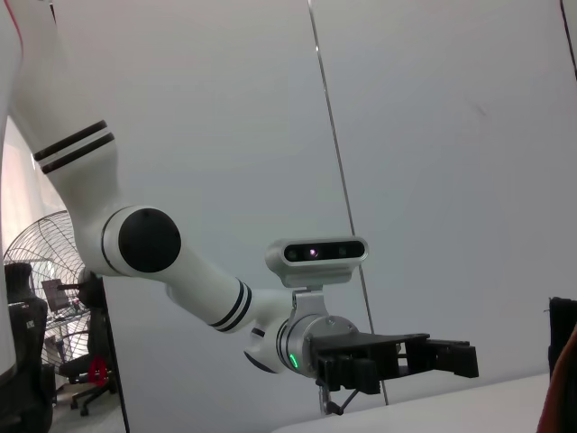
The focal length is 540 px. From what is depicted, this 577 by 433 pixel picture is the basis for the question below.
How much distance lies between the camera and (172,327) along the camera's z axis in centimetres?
81.9

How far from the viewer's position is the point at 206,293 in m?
0.538

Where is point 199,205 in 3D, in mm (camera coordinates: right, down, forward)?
(-140, -18, 801)

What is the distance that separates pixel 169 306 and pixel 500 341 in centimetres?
49.7

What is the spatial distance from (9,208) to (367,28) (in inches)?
101.70

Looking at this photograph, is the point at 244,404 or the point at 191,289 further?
the point at 244,404

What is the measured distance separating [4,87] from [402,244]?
59.1cm

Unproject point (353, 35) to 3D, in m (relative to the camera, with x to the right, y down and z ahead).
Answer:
(0.086, -0.265, 0.800)

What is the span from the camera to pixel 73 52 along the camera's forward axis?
78.3 centimetres

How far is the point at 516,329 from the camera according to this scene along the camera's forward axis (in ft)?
2.692

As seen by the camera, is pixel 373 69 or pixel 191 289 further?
pixel 373 69

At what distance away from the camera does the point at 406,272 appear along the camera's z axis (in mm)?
817

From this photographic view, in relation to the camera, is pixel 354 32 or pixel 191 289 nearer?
pixel 191 289

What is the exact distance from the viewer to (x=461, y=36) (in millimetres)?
804

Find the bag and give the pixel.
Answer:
[563,361]

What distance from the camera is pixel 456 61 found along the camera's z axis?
806mm

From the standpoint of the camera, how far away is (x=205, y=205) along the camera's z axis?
0.801 m

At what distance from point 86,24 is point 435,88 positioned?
510 mm
